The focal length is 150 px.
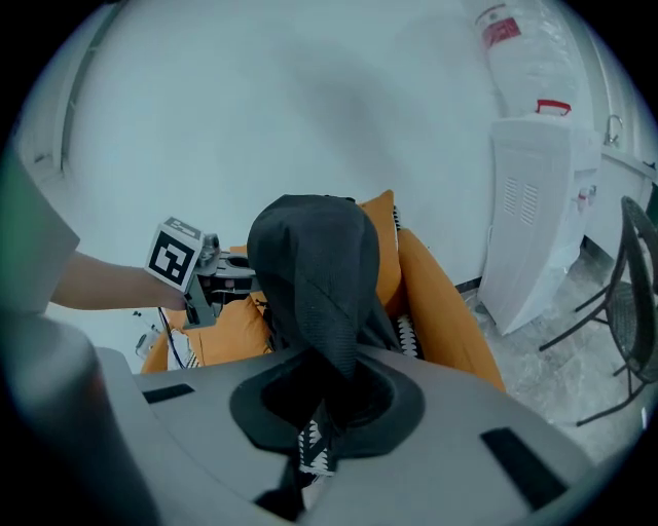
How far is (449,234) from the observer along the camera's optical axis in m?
0.56

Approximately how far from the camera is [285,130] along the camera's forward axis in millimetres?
397

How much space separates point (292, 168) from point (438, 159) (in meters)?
0.50

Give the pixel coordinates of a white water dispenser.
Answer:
(540, 216)

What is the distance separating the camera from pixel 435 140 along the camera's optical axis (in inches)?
14.54

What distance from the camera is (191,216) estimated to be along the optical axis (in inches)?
22.74

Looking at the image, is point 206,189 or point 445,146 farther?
point 206,189

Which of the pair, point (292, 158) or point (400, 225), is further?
point (400, 225)

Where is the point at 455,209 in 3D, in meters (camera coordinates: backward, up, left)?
(-0.494, 0.213, -0.494)

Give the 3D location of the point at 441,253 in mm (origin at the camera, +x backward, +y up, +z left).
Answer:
(-615, 46, -505)

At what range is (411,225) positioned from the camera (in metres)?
0.56

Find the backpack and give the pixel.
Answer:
(315, 268)

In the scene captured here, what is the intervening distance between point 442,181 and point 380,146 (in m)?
0.25

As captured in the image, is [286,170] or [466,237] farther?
[466,237]

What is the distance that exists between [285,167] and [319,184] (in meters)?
0.13

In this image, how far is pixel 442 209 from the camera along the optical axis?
0.50 metres

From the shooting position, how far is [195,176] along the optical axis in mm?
470

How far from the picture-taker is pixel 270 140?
414mm

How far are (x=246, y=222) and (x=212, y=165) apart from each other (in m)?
0.27
